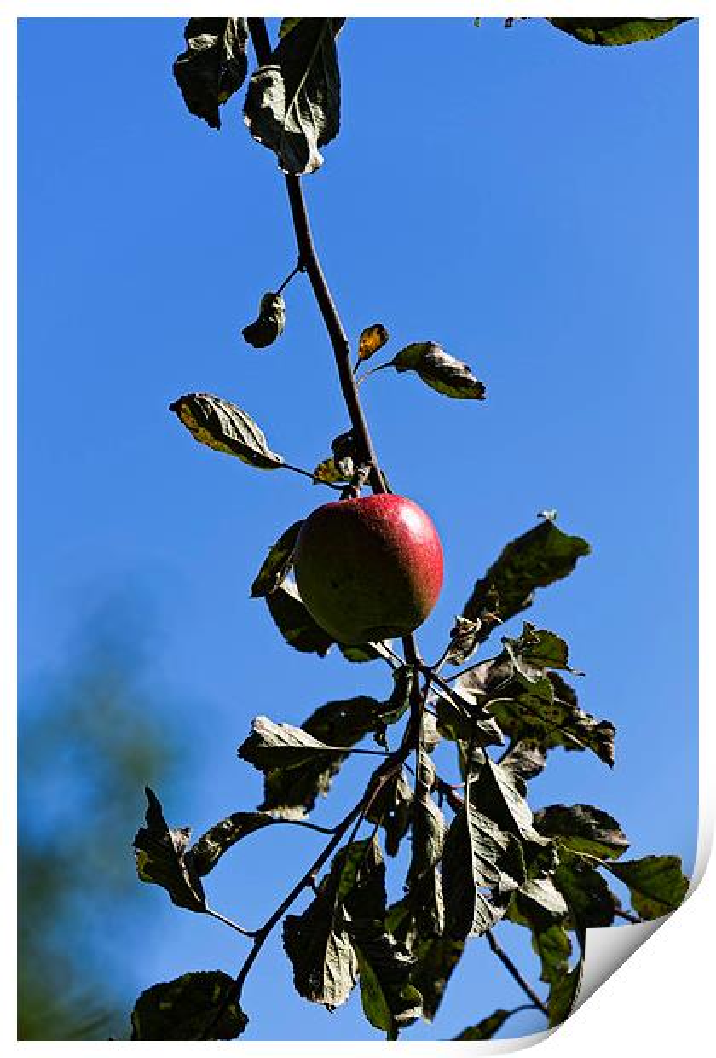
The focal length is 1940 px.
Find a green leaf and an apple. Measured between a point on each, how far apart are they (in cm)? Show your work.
Green leaf: pixel (329, 922), depth ≈ 98.4 cm
Apple: pixel (369, 567), depth ≈ 95.4 cm
Offset across the image ≈ 18.1 cm
Depth offset = 98.4 - 95.4 = 3.0 cm
Total distance = √(offset across the image² + depth offset²) = √(18.1² + 3.0²) = 18.3 cm
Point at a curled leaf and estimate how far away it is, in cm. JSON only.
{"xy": [297, 96], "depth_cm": 88.3}
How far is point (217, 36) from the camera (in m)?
0.912
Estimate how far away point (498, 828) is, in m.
0.967
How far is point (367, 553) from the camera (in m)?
0.949
